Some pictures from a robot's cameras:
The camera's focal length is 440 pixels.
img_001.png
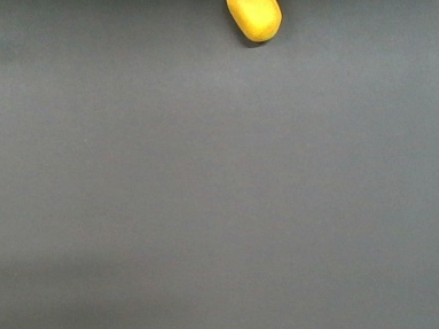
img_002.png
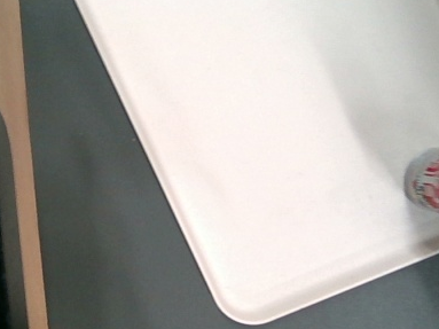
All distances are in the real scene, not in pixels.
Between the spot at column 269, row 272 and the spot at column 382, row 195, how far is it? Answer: 11.5 cm
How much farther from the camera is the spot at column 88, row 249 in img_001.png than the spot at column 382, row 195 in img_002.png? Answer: 20.6 cm
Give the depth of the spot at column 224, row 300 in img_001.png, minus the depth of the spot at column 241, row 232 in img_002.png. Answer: 23.2 cm
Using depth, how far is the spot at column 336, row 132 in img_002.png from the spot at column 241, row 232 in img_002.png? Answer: 11.6 cm
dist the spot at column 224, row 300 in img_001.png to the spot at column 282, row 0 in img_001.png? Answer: 40.9 cm
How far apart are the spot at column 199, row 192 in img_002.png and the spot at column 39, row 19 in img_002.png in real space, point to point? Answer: 20.5 cm
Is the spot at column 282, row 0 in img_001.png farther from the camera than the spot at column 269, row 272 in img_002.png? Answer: yes
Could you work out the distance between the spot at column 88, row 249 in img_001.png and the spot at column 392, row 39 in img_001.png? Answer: 49.0 cm
